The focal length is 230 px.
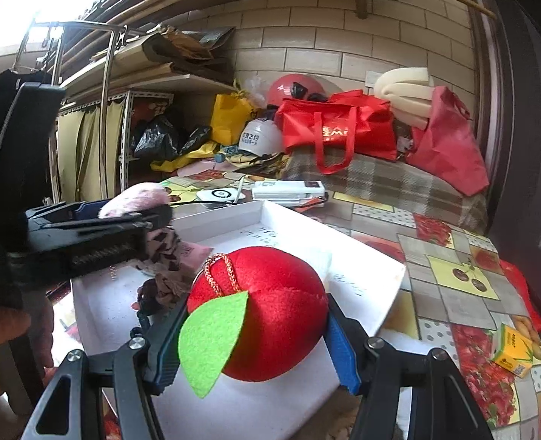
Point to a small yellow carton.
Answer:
[516,347]

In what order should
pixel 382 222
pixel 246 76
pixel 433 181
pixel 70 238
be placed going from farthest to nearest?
pixel 246 76 > pixel 433 181 > pixel 382 222 > pixel 70 238

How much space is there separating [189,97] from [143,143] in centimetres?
38.6

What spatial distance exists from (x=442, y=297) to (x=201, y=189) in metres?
0.520

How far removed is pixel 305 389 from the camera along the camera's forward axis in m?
0.136

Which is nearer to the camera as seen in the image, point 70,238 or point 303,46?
point 70,238

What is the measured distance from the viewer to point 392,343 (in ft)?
0.526

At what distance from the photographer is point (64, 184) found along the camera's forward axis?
114.4 cm

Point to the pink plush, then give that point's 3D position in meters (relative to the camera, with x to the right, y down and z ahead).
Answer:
(134, 199), at (-0.107, -0.018, 0.163)

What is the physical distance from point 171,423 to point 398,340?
0.634 feet

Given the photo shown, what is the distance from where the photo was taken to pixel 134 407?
3.8 cm

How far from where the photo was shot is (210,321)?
7.7cm

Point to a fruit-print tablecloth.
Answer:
(459,268)

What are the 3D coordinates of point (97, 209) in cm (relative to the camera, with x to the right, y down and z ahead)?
(-15.4, -1.2, 16.6)

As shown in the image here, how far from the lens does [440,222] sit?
48.3cm

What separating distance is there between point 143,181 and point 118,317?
107.9 cm

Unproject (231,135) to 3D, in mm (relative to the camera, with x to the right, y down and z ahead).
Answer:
(-158, -358, 926)

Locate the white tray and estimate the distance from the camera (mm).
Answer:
(289, 215), 354 mm

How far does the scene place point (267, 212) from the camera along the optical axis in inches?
15.05

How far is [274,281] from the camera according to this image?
93mm

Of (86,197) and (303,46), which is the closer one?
(303,46)

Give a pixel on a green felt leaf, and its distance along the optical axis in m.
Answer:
(213, 343), 0.069 m
